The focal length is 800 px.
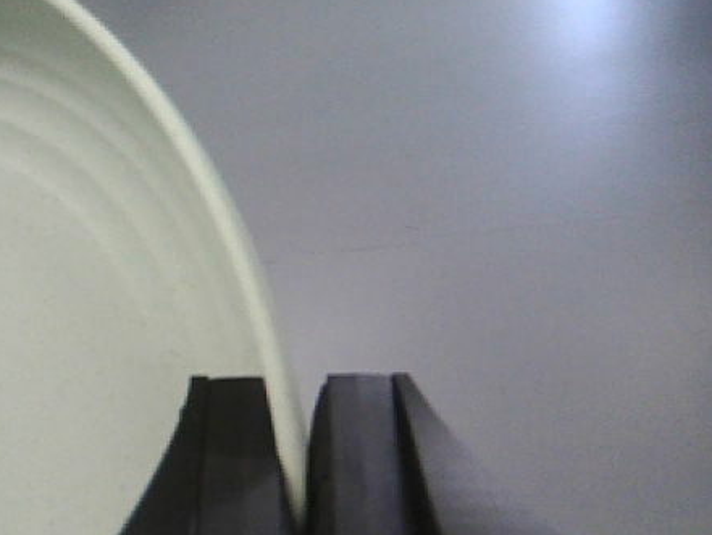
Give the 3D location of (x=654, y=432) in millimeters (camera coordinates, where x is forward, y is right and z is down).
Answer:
(1184, 415, 228)

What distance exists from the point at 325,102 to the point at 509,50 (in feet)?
1.499

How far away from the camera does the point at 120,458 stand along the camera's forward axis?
0.535 feet

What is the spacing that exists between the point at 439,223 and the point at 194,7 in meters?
1.357

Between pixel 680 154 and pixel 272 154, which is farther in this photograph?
pixel 272 154

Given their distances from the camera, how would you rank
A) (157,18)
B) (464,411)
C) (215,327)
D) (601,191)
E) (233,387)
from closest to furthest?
(233,387) → (215,327) → (464,411) → (601,191) → (157,18)

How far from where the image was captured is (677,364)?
1.252 metres

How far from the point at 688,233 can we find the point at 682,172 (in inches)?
6.30

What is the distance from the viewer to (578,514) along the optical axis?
1.126 m

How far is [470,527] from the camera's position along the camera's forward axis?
0.084 meters

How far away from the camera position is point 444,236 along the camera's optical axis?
154.1 cm

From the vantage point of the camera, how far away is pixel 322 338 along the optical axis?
1.428 m

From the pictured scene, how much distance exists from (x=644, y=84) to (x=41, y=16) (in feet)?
5.740

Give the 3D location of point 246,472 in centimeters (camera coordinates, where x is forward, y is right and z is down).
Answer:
(9.5, -1.3, 2.4)

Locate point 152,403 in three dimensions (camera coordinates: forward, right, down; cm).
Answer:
(17.0, -4.3, 2.9)

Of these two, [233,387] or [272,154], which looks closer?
[233,387]

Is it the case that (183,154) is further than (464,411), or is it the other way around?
(464,411)

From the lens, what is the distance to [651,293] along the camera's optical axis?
4.430ft

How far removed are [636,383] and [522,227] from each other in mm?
382

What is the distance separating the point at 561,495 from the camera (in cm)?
114.9

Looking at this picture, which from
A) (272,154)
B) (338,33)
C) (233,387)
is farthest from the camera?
(338,33)

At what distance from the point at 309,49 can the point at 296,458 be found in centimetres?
214.4

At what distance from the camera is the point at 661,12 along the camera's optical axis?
189.8 cm
